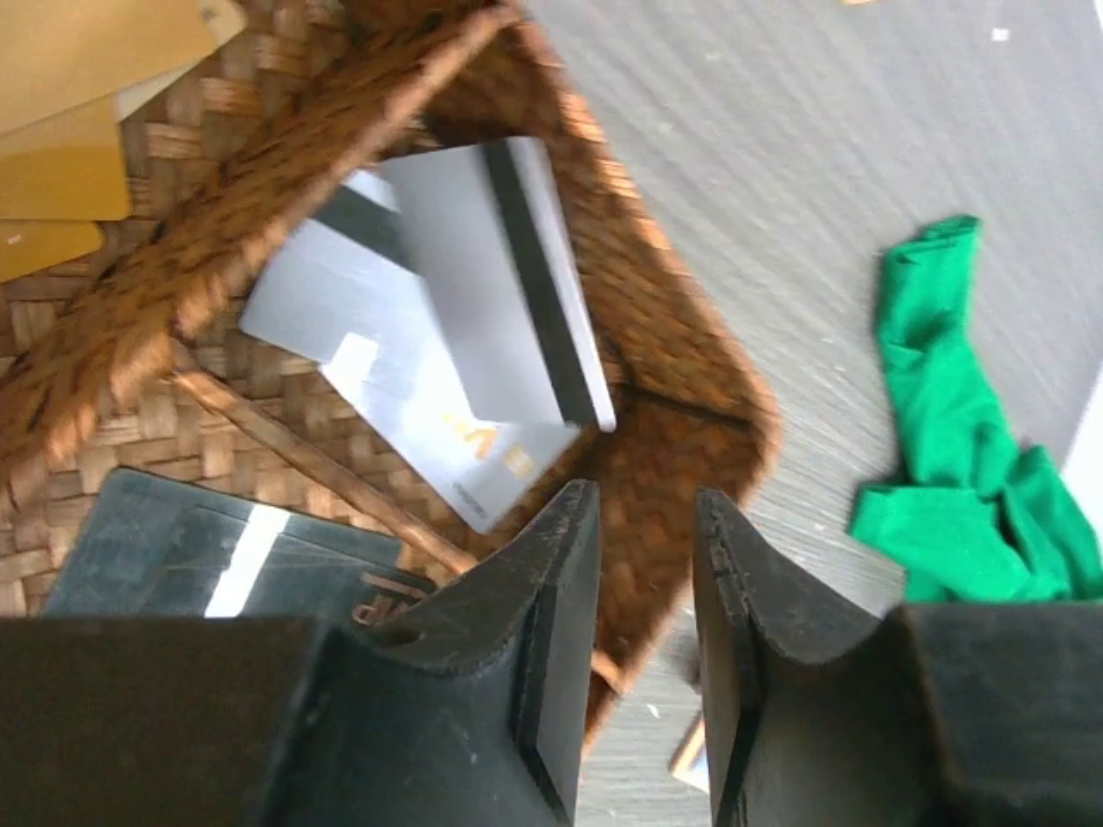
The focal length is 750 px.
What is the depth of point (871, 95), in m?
0.36
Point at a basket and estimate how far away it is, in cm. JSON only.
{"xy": [99, 371], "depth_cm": 12.0}
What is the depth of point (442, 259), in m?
0.22
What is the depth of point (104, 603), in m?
0.19
